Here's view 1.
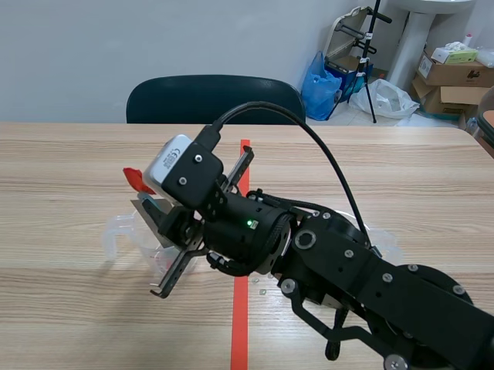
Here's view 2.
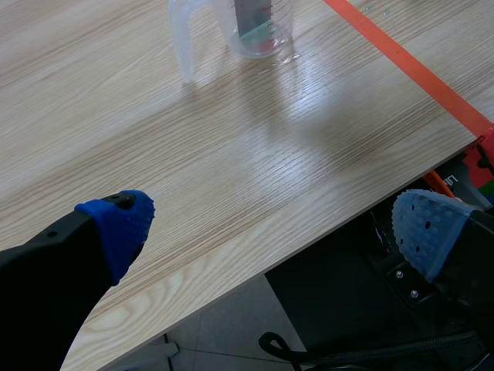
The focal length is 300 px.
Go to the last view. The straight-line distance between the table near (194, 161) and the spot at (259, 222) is 8.9 cm.
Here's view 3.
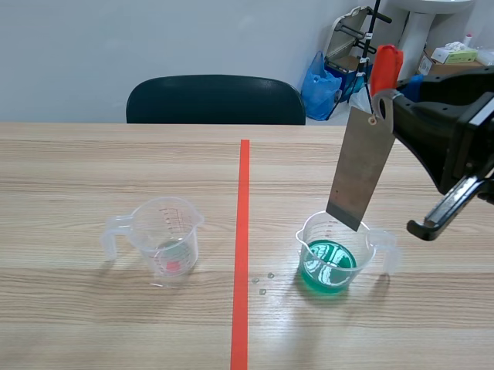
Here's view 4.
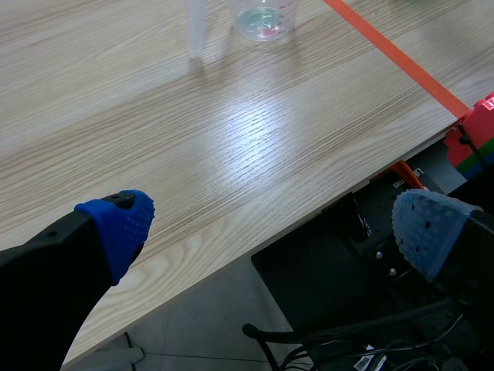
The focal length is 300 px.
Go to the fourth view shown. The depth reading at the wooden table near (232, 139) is 29.5 cm.
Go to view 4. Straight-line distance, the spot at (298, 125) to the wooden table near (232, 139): 6.8 cm.
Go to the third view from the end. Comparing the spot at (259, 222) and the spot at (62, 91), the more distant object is the spot at (62, 91).
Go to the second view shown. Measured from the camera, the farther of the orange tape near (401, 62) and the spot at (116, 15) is the spot at (116, 15).
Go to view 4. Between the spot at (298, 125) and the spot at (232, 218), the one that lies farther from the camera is the spot at (298, 125).
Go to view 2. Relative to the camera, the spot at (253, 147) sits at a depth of 29.1 cm.
